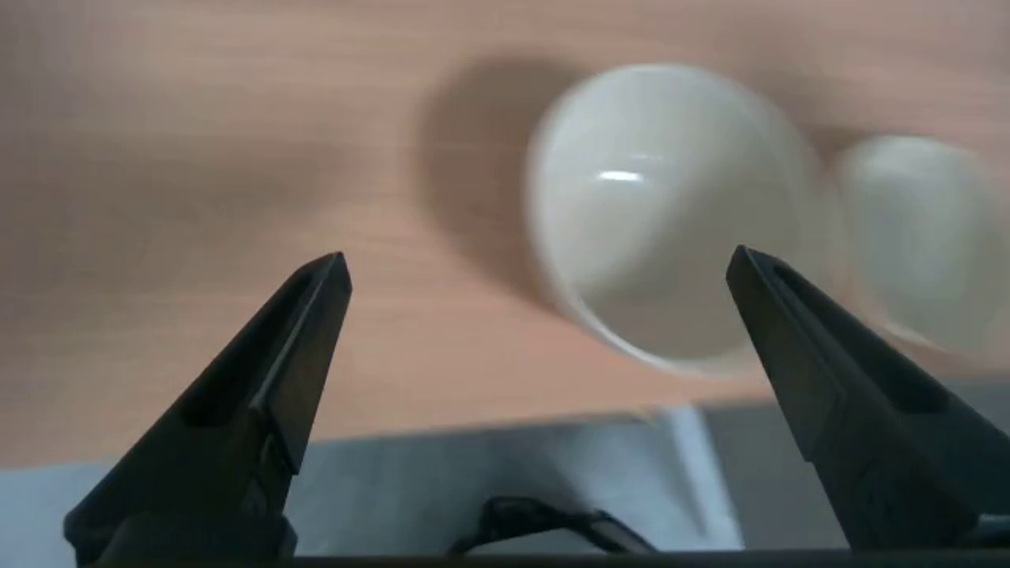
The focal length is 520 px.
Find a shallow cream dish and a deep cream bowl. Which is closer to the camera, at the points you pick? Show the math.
Shallow cream dish: at (927, 239), depth ≈ 35.4 cm
Deep cream bowl: at (669, 213), depth ≈ 30.3 cm
Compare the depths: 30.3 < 35.4
Closer: deep cream bowl
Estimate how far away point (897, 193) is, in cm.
35.3
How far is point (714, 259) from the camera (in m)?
0.290
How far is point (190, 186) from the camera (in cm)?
26.1
